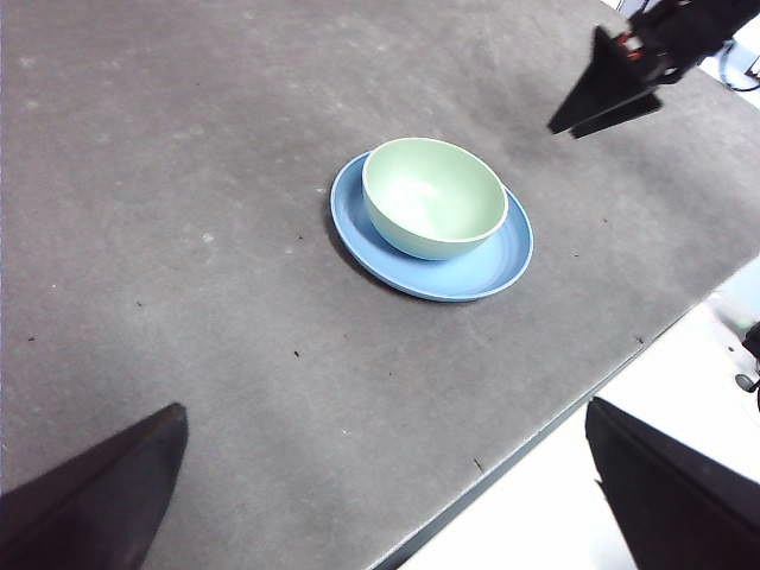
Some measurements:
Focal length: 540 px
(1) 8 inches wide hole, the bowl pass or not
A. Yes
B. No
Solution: A
